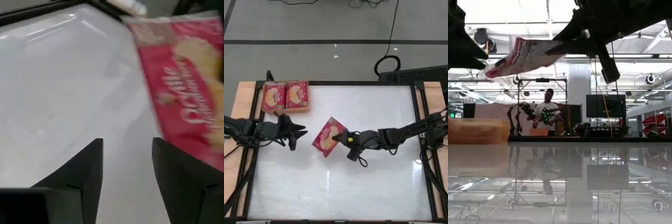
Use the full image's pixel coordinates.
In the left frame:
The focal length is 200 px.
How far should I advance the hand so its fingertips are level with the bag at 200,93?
To be level with the bag at 200,93, the gripper must still advance 0.077 metres.
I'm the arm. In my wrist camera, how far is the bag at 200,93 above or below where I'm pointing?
In the eye-in-hand camera, the up/down gap between the gripper's aim and the bag at 200,93 is 0.012 metres up.
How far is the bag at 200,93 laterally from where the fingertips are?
To line the gripper up with the bag at 200,93, it needs to move 0.071 metres to the right.
